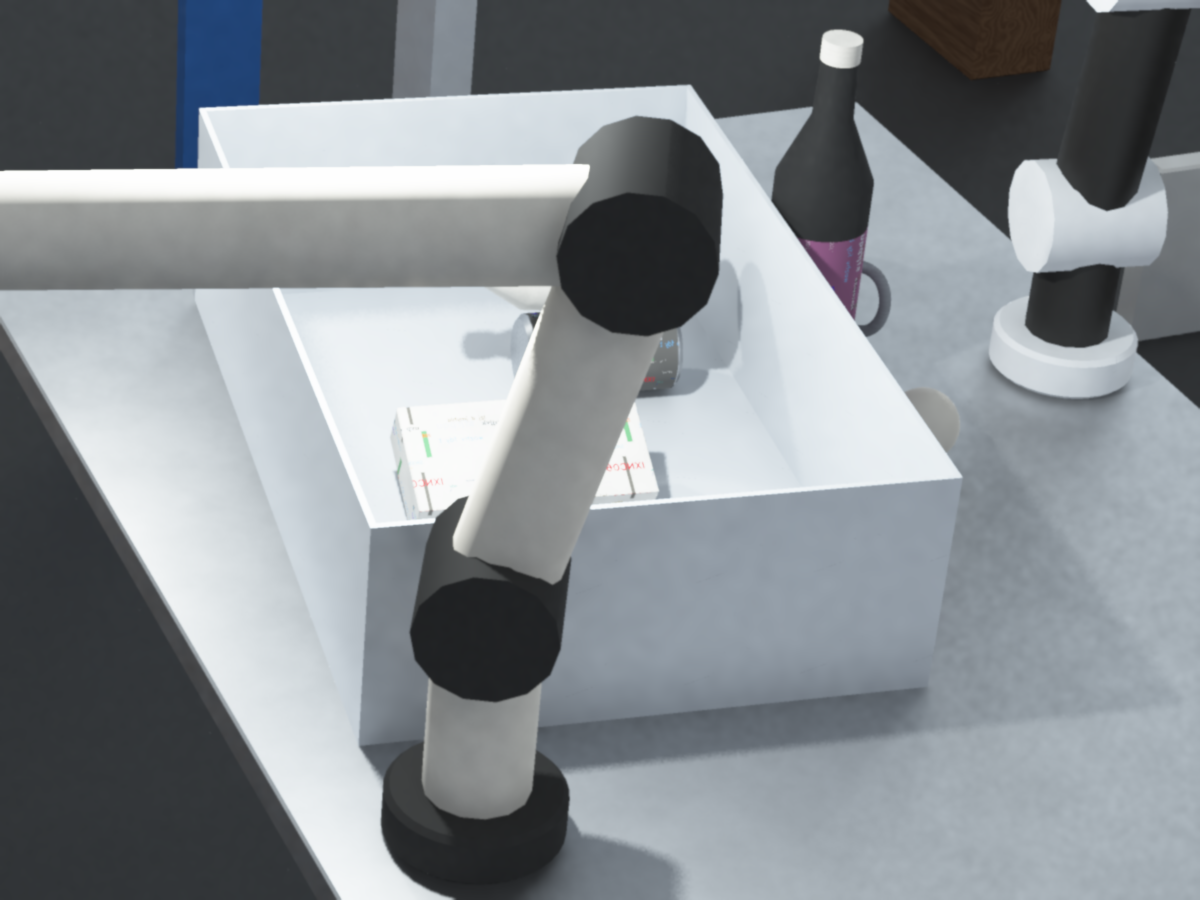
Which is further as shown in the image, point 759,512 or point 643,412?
point 643,412

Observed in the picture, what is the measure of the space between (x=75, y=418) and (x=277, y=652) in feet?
1.09

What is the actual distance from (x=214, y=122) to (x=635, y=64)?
9.157ft

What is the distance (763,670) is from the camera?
220.5 cm

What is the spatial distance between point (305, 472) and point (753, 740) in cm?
35.7

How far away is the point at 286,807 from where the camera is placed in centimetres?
208.2

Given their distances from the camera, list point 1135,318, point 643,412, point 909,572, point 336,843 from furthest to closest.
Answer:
point 1135,318 > point 643,412 > point 909,572 > point 336,843

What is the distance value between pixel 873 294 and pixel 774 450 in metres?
0.28

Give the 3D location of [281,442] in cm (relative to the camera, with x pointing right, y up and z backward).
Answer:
(-22.5, 0.5, -231.8)

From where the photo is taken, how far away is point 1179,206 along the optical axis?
14.862 ft

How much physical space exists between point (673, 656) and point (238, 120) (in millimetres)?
633

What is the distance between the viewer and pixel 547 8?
5.45m

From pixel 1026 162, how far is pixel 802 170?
8.40 inches

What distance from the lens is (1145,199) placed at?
8.370 ft

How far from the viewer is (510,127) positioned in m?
2.62

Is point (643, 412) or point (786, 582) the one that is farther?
point (643, 412)

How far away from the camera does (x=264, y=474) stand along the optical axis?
7.844 feet

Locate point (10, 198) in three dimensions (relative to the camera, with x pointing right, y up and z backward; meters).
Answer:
(-0.334, 0.142, -1.859)

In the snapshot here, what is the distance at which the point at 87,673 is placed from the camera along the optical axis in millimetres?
3751

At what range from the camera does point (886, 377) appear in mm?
2272

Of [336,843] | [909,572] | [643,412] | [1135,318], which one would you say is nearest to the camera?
[336,843]

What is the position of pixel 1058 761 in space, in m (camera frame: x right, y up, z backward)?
(0.306, -0.208, -2.192)

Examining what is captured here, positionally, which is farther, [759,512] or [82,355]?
[82,355]
